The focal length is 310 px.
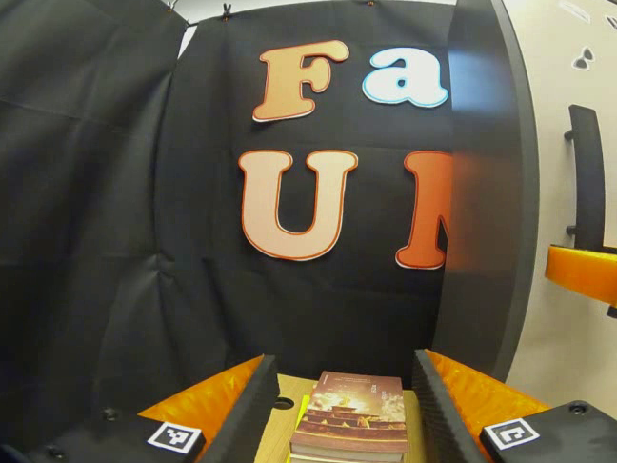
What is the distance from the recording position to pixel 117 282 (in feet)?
2.30

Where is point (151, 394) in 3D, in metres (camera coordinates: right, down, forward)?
(-0.482, 0.550, 0.701)

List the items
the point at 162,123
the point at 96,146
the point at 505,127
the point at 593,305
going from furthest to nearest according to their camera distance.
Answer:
the point at 162,123 → the point at 96,146 → the point at 505,127 → the point at 593,305

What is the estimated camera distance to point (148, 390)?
69.6 centimetres

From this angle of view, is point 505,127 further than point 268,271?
No

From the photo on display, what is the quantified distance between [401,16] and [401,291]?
0.95 m

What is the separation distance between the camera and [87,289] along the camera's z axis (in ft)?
2.02

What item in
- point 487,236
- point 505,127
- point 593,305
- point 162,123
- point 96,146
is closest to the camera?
point 593,305

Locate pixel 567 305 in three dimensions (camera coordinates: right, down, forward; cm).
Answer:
(24.0, 8.3, 20.3)

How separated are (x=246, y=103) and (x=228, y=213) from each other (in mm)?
379

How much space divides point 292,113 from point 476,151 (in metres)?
0.56

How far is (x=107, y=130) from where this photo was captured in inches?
26.87

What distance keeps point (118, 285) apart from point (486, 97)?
3.026ft

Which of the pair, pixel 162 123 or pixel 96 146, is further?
pixel 162 123

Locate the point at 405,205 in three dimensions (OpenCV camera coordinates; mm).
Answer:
(232, -71, 705)

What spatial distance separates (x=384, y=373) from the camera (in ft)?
2.35

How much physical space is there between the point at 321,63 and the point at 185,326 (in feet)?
3.17

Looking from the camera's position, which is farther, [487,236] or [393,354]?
[393,354]

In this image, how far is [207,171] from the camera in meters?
0.86

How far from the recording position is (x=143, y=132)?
80.3 centimetres

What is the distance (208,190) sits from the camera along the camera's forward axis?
860 millimetres

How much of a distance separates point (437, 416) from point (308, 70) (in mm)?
928

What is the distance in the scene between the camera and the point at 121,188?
2.418 ft
